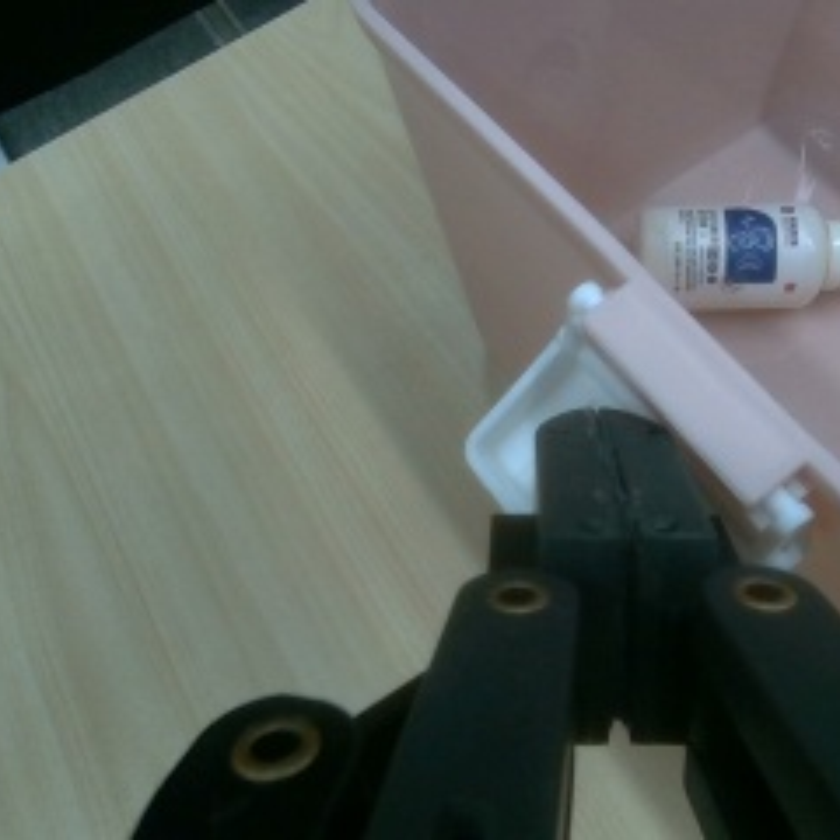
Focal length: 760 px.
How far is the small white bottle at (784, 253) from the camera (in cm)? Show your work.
Actual size ≈ 2.8 cm
Edge pixels: (784, 204), (784, 306)
Apparent size = 306 − 204 = 102 px
Distance = focal length × actual size / apparent size = 760 × 2.8 / 102 = 20.9 cm
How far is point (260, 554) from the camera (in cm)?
22.3
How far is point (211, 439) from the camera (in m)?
0.240
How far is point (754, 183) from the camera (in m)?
0.254
